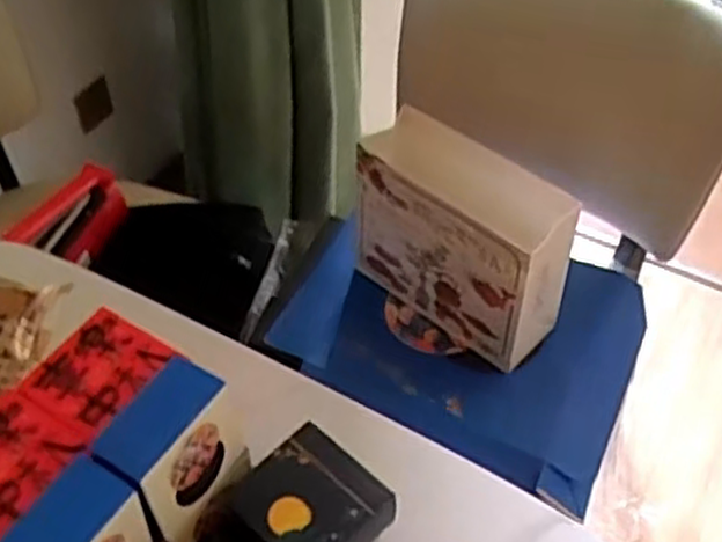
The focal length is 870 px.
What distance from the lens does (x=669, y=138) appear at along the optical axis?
1436 millimetres

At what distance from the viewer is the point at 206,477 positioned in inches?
22.99

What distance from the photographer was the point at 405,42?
1.268 metres

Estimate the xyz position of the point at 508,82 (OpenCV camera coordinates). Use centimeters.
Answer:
(22.2, -28.3, 132.3)

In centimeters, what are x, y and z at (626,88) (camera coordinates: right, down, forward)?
(39.6, -27.2, 132.0)

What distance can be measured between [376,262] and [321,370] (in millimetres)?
162

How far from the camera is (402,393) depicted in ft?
3.445

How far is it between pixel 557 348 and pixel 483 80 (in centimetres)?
45.3

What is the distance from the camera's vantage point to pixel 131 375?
0.592 meters

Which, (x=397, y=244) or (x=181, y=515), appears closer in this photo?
(x=181, y=515)

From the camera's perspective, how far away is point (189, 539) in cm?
62.0

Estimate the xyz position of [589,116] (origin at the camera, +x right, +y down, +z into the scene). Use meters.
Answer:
(0.359, -0.243, 1.386)

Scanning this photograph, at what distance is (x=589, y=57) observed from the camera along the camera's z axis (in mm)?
1255

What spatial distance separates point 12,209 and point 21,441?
95.1cm

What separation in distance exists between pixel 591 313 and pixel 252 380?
52.1cm

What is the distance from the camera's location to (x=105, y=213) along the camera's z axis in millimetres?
1277

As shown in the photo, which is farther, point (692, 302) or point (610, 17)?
point (692, 302)

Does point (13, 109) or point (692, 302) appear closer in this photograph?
point (13, 109)

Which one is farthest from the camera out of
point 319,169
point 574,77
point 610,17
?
point 319,169

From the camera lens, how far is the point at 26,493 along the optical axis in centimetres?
53.6

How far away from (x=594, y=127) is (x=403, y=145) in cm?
51.4

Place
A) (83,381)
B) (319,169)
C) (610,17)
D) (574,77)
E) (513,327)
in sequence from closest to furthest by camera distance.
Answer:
(83,381)
(513,327)
(610,17)
(574,77)
(319,169)

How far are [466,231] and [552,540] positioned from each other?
1.255ft
